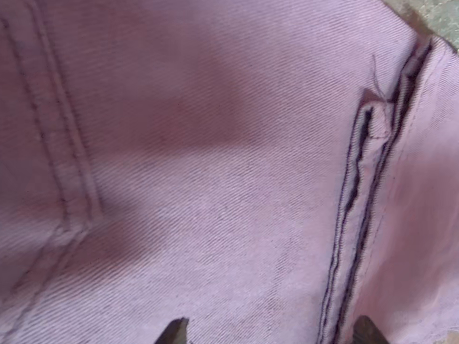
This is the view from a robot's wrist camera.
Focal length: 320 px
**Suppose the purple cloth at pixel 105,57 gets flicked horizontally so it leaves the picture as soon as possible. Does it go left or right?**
left

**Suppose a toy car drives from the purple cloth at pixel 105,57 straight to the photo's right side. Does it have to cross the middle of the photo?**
yes

